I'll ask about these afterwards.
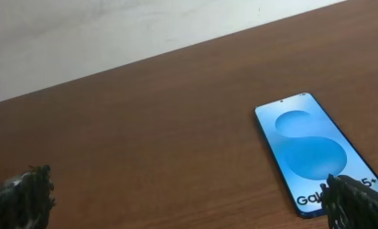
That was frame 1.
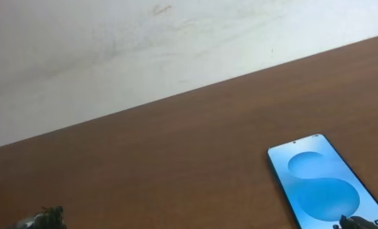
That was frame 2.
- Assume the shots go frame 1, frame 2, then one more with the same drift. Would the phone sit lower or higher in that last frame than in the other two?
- lower
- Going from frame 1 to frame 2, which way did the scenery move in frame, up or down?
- down
